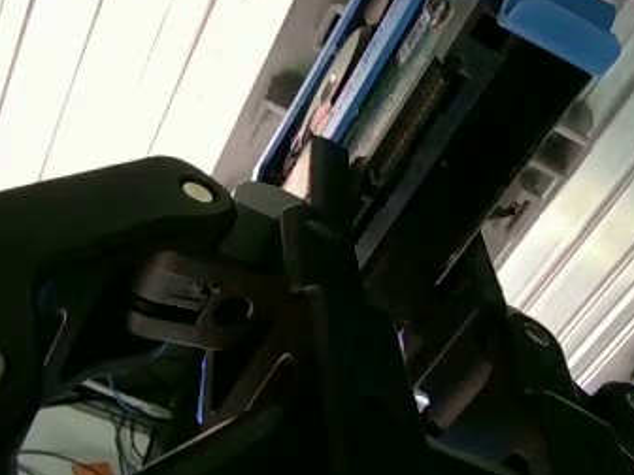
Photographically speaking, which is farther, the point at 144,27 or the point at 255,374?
the point at 144,27

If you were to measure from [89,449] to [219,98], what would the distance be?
4.245 ft

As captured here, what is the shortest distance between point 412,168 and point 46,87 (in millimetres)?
427

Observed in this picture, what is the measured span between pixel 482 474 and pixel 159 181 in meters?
0.059

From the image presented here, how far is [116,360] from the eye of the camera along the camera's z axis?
0.103 meters

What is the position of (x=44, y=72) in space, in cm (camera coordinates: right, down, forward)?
(-17.9, -10.8, 49.6)

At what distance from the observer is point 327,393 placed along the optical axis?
8.3cm

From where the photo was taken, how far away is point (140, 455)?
1.591 m

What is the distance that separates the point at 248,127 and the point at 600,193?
9.65 inches

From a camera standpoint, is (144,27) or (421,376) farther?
(144,27)

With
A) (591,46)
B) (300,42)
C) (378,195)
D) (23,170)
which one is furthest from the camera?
(23,170)

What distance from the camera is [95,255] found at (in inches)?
3.60

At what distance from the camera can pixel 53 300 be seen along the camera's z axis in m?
0.089

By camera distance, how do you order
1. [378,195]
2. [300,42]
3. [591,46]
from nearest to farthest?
[591,46] → [378,195] → [300,42]

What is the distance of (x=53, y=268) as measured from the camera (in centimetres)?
8.6

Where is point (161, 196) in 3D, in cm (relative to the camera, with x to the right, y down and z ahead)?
(-2.2, -0.6, 10.4)

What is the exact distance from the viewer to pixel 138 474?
0.071m

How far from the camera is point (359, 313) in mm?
98

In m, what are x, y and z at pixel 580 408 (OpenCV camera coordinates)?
(0.039, 0.025, 0.108)

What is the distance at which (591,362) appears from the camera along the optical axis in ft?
1.909

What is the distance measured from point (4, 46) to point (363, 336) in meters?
0.467

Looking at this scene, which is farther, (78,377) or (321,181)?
(321,181)
